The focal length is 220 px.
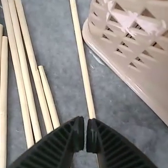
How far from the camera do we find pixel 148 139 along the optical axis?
0.196m

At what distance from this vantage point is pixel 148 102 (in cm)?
19.6

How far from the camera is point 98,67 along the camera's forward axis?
0.204m

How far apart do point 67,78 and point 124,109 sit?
59 millimetres

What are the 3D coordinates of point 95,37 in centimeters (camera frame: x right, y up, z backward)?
(1.0, 4.0, -18.7)

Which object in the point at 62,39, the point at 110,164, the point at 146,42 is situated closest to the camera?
the point at 110,164

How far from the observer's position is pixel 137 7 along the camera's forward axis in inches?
4.39

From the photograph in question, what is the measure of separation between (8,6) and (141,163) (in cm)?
17.9

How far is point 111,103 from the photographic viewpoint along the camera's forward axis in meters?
0.199

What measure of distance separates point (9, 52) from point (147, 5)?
135 millimetres

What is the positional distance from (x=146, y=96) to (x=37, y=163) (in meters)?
0.129

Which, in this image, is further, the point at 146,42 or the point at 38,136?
the point at 38,136

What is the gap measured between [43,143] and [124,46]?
0.091m

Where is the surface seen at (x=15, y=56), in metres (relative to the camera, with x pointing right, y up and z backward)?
(-0.059, 0.024, -0.196)

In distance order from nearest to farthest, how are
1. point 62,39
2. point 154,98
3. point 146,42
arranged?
point 146,42 → point 154,98 → point 62,39

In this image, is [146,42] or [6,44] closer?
[146,42]

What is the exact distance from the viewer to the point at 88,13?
0.695 feet

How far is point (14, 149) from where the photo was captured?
0.609ft

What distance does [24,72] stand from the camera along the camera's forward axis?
193mm

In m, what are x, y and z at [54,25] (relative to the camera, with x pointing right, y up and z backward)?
(-0.027, 0.054, -0.207)

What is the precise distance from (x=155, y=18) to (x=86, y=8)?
11.7 centimetres

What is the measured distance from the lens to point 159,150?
19.5 cm

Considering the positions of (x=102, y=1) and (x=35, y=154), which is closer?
(x=35, y=154)
